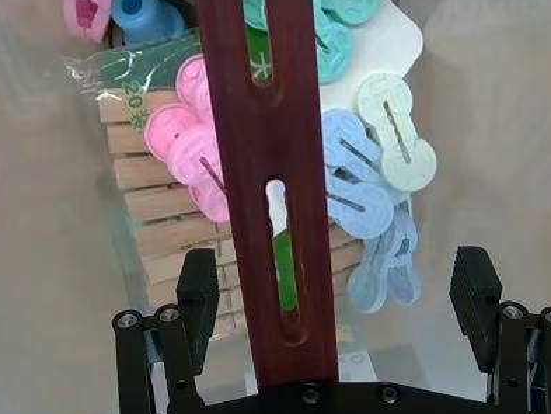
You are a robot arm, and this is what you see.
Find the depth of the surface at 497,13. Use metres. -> 0.249
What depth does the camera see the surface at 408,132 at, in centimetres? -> 23.8
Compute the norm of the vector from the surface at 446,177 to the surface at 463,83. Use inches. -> 2.0
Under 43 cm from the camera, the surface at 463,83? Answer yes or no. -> Yes
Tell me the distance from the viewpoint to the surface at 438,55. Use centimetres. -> 25.6
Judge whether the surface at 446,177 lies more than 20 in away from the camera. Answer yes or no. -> No
